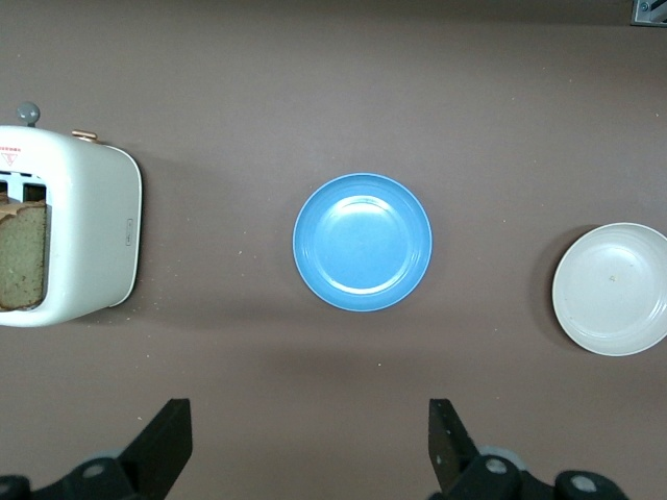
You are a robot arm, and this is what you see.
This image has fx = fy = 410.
Q1. Against the toaster, is the blue plate at (362, 241) positioned right or left in this shot?
A1. right

Q2. Would the gripper's fingertips pass the blue plate at (362, 241) on a forward move of 73 centimetres?
A2. Yes.

